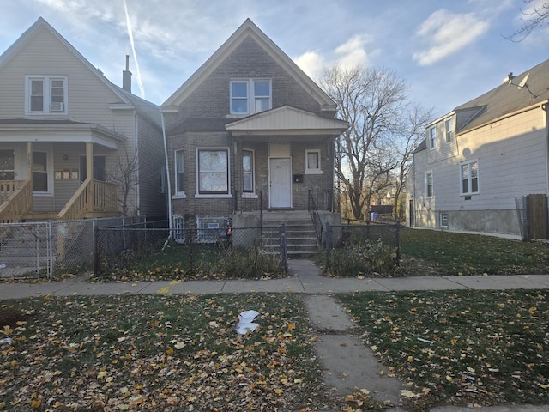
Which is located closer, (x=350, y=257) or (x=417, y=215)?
(x=350, y=257)

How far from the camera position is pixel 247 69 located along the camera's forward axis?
48.1ft

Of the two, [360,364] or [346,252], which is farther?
[346,252]

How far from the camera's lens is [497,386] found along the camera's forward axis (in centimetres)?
327

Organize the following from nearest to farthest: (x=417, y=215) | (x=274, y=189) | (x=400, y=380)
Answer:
(x=400, y=380) → (x=274, y=189) → (x=417, y=215)

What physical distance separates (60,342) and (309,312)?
3432 mm

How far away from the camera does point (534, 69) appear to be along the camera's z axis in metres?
18.5

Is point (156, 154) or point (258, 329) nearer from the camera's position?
point (258, 329)

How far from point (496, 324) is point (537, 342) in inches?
25.7

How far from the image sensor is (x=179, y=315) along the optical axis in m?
5.35

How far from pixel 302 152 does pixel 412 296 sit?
8.84 meters

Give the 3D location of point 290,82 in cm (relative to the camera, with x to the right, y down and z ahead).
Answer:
(67, -517, 1470)

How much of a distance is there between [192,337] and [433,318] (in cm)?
343

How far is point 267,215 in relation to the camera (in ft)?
40.8

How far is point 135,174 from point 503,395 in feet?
46.5

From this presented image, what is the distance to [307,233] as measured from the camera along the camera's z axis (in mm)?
11297

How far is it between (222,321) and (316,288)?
2.47 m

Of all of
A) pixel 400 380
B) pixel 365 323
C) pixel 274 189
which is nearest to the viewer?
pixel 400 380

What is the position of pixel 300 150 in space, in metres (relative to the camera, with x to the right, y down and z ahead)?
(1.06, -2.24, 14.17)

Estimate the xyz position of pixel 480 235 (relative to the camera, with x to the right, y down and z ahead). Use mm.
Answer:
(9798, 1406, 16625)

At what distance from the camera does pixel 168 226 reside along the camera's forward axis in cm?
1547

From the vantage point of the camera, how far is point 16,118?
1420cm

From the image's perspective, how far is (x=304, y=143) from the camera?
1416 cm
